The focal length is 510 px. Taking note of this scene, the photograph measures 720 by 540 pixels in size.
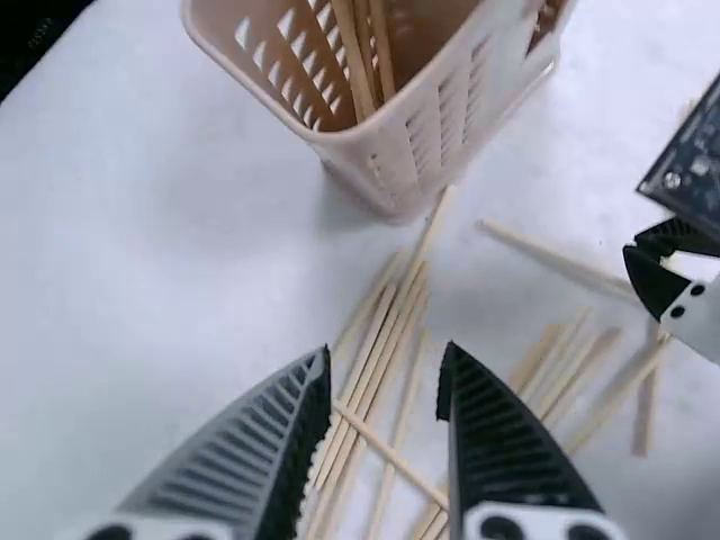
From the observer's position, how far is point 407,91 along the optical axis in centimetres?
15.5

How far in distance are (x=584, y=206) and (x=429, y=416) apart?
0.144 meters

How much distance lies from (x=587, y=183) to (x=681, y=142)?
0.538 feet

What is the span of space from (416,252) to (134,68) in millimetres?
225

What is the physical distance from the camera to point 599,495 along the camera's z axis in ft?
0.881

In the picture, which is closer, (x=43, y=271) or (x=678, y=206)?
(x=678, y=206)

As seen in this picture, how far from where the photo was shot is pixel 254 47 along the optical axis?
188mm

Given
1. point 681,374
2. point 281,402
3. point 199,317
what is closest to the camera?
point 281,402

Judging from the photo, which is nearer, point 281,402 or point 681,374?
point 281,402

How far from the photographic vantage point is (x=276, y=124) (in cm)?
31.6

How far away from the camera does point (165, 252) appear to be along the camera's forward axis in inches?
12.72

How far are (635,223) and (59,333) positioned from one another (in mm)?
355

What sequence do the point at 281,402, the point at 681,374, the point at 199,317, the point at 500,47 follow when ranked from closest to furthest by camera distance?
the point at 281,402, the point at 500,47, the point at 681,374, the point at 199,317

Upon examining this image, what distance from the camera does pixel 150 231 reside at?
12.84 inches

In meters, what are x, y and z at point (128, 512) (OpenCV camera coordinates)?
(-0.035, 0.036, 0.077)

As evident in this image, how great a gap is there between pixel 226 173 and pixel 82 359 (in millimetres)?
152

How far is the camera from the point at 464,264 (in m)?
0.289

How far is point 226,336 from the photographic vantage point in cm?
31.1

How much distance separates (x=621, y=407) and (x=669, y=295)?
3.57 inches

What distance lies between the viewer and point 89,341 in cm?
32.9

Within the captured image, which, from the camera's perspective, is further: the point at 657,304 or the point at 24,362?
the point at 24,362

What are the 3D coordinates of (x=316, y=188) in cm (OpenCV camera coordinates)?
(-2.7, -5.0, 30.7)

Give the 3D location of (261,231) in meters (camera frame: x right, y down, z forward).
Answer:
(-0.061, -0.025, 0.312)
